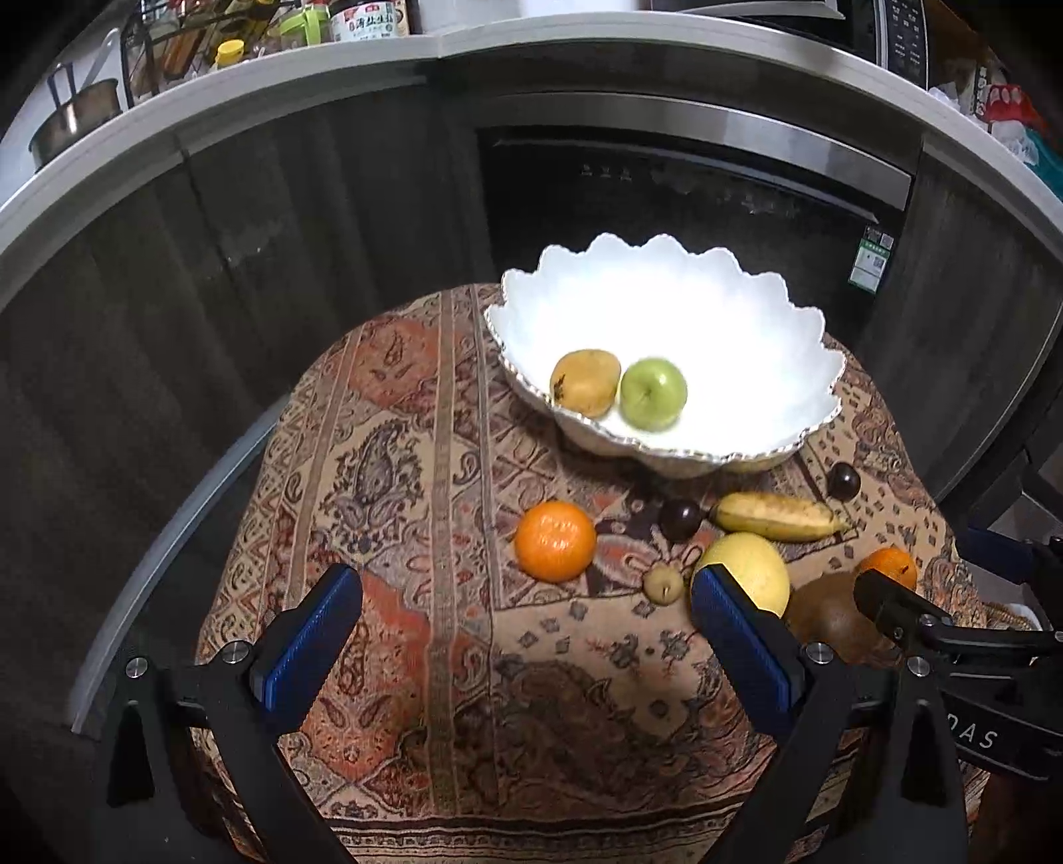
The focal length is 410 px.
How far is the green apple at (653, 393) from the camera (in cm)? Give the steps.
Actual size ≈ 5.2 cm
Edges: (653, 357), (653, 432)
Size in pixels = 432 - 357 = 75 px
Depth = focal length × actual size / size in pixels = 410 × 5.2 / 75 = 28.4 cm
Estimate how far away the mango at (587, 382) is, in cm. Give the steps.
Actual size ≈ 4.8 cm
Edges: (551, 374), (617, 389)
Size in pixels = √((617 - 551)² + (389 - 374)²) = 68 px
Depth = focal length × actual size / size in pixels = 410 × 4.8 / 68 = 28.9 cm
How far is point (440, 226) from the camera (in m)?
0.56
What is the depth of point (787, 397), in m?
0.28
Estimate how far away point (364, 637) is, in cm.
20.9
